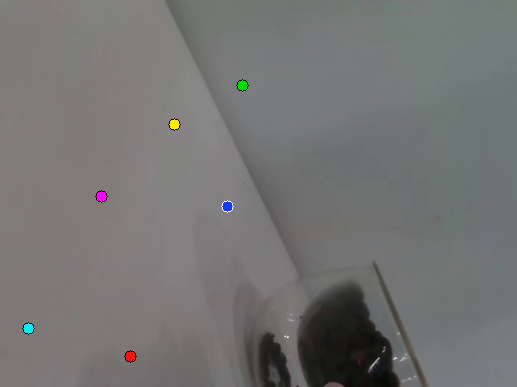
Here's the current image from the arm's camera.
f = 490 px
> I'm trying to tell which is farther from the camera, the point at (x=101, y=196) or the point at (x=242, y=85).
the point at (x=242, y=85)
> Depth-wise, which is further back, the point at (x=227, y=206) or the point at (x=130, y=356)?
the point at (x=227, y=206)
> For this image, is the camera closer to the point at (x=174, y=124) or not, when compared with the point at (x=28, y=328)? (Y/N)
N
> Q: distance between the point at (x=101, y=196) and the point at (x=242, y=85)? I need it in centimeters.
about 30.0 cm
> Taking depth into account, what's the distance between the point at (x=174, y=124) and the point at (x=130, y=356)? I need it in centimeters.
about 17.5 cm
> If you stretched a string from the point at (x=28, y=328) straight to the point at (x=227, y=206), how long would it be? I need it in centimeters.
about 23.3 cm
